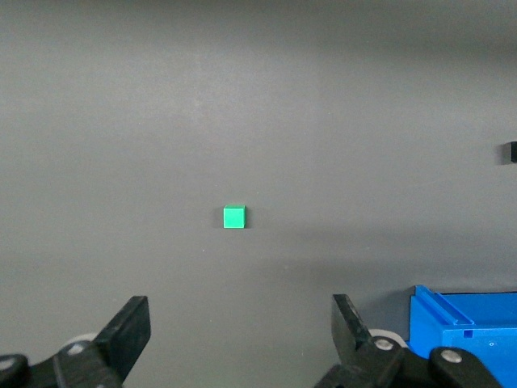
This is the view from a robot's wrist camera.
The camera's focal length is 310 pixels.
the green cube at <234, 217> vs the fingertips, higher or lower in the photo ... higher
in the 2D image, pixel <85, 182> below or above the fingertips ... above
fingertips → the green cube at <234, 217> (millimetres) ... 391
